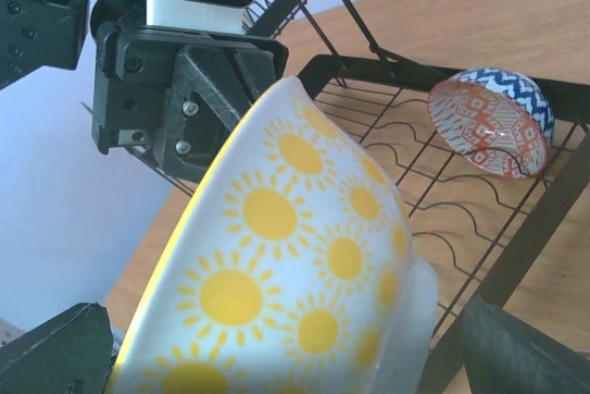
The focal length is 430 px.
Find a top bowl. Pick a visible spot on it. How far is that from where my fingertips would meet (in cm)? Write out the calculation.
Where the fingertips would meet: at (286, 328), depth ~ 9.5 cm
Top bowl: at (490, 113), depth ~ 42.3 cm
Ahead = object depth - fingertip depth = 42.3 - 9.5 = 32.8 cm
Right of the fingertips ~ 20.5 cm
Down from the fingertips ~ -9.6 cm
Distance = sqrt(ahead**2 + right**2 + down**2) = sqrt(32.8**2 + 20.5**2 + (-9.6)**2) = 39.9 cm
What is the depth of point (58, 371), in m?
0.075
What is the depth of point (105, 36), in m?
0.184
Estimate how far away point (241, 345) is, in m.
0.081
